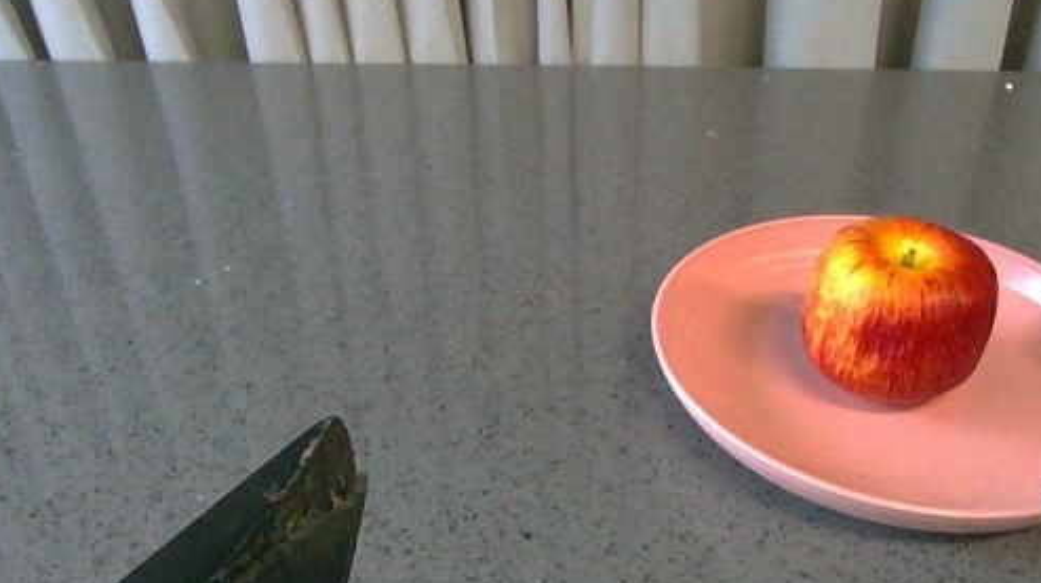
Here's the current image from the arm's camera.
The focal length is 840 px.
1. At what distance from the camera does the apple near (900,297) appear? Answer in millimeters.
295 mm
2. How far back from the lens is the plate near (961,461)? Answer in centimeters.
30.2 cm
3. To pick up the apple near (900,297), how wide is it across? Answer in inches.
2.7 in
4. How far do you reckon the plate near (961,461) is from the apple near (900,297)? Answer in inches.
2.6 in
